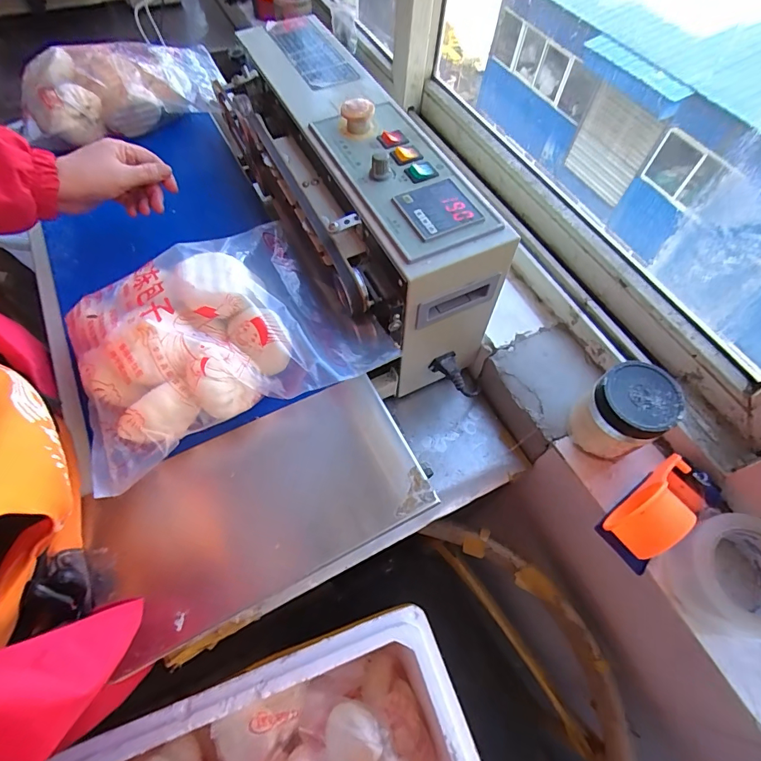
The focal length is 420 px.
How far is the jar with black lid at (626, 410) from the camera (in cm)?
48.4
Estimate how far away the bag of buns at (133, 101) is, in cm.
66.0
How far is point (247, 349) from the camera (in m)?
0.386
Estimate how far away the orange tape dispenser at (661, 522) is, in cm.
44.1
